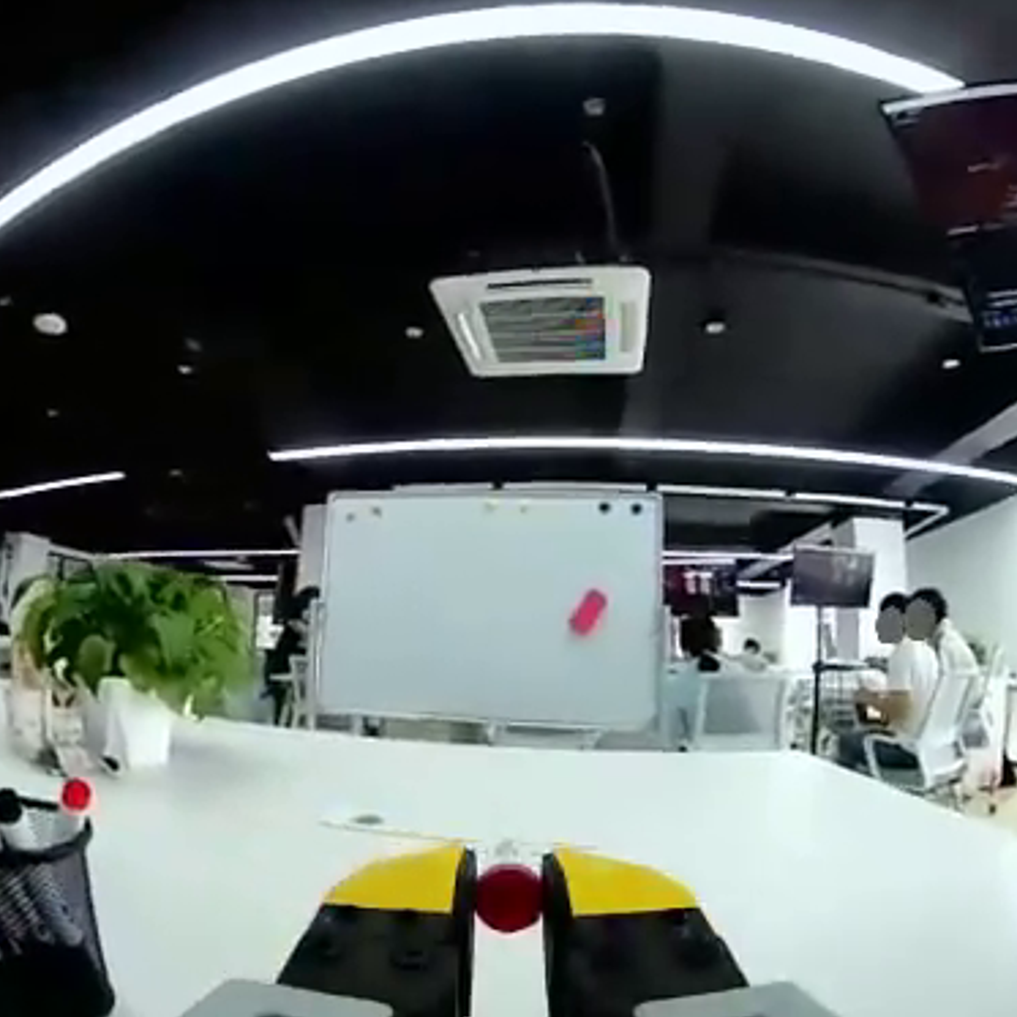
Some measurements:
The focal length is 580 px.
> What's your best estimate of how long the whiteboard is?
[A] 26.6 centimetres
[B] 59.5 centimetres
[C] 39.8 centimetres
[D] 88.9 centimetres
[D] 88.9 centimetres
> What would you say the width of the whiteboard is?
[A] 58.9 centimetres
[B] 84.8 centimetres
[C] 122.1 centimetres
[A] 58.9 centimetres
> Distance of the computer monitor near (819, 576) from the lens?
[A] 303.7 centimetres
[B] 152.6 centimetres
[A] 303.7 centimetres
